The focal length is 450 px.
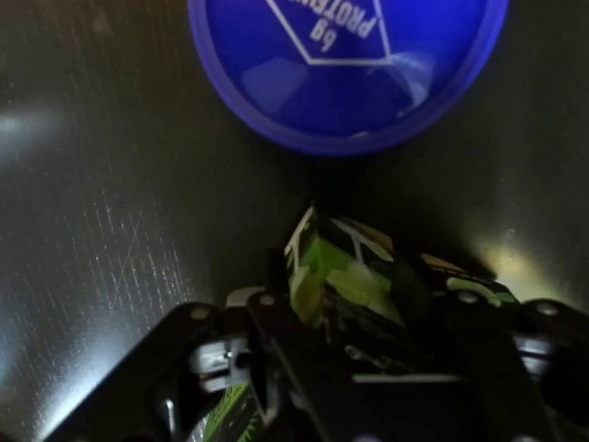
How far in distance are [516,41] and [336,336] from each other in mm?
150

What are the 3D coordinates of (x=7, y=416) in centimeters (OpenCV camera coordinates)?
(-19.0, 13.0, 28.4)

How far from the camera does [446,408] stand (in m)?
0.09

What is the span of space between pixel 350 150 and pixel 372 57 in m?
0.03

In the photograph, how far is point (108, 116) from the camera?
20.2cm

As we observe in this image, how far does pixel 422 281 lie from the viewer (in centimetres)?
14.2

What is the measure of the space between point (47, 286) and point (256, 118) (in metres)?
0.18

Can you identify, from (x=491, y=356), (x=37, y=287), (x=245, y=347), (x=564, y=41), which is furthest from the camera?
(x=37, y=287)

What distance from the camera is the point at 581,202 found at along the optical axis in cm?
22.3

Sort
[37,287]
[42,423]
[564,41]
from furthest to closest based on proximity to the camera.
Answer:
[42,423], [37,287], [564,41]

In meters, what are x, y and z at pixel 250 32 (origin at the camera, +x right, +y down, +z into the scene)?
(-0.013, -0.054, 0.129)

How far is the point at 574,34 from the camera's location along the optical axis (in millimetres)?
192

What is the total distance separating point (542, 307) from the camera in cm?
12.4

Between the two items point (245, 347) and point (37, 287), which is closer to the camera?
point (245, 347)

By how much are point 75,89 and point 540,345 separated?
20.1cm

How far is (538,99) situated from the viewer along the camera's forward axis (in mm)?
203

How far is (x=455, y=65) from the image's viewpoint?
0.13 meters

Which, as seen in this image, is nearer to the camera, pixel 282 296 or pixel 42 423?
pixel 282 296

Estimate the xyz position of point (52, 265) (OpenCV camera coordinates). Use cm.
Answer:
(-13.2, 2.4, 23.6)

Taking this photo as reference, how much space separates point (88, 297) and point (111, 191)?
6.8 centimetres

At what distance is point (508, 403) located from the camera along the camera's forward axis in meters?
0.08

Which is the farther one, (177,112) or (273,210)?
(273,210)

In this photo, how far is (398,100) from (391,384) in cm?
8.2
